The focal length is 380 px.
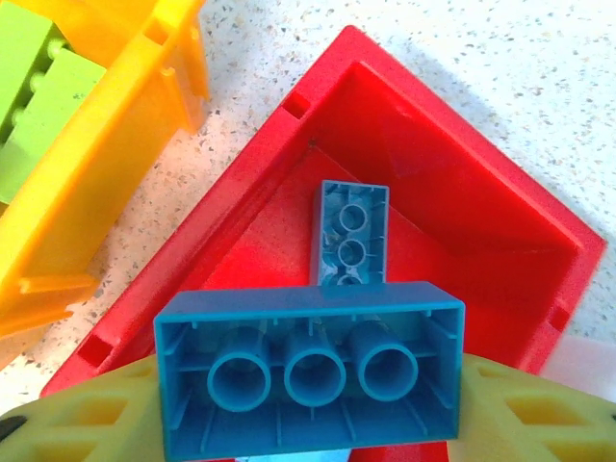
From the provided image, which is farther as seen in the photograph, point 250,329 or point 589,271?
point 589,271

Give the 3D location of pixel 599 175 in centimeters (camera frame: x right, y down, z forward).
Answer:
(17.9, -3.7, 23.0)

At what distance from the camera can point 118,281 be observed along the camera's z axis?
0.173 meters

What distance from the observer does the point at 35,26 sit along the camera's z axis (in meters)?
0.145

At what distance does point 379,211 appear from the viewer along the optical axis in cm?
17.2

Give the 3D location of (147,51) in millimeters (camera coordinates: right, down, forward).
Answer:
(-47, -53, 108)

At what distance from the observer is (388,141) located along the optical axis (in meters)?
0.148

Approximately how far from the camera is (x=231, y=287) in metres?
0.180

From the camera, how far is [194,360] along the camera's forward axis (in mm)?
78

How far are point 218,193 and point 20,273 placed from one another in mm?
57

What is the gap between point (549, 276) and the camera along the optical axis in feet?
0.443

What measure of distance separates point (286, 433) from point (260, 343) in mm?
20

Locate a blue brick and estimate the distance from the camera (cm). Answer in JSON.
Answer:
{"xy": [308, 371], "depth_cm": 8.2}

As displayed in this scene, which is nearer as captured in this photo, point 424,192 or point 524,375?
point 524,375

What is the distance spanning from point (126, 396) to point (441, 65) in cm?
22.4

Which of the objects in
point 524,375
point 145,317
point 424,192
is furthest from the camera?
point 424,192

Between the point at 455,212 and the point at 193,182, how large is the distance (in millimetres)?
122

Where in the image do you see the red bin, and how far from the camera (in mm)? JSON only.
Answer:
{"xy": [462, 183], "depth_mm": 141}

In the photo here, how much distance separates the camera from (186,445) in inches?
2.94
